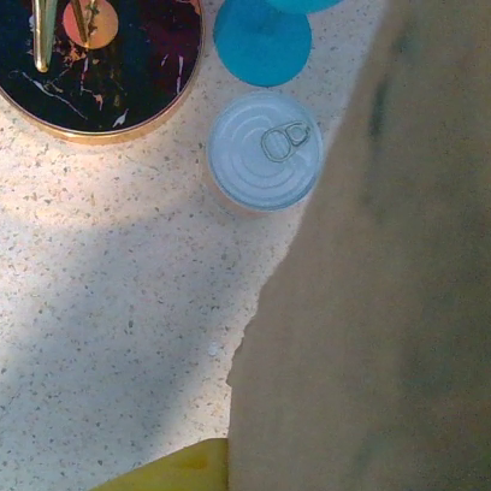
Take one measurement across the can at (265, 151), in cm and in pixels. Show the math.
Actual span ~ 7.5 cm
Endpoints: (265, 92), (265, 213)
Span in the image = 213 - 92 = 121 px
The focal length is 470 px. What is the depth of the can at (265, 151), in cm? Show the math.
Distance = focal length * actual span / span in the image = 470 * 7.5 / 121 = 29.1 cm
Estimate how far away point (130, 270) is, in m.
0.344
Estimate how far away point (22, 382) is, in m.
0.336
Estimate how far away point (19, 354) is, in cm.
33.5
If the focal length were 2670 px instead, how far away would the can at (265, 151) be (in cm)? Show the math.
Distance = focal length * actual span / span in the image = 2670 * 7.5 / 121 = 165.5 cm
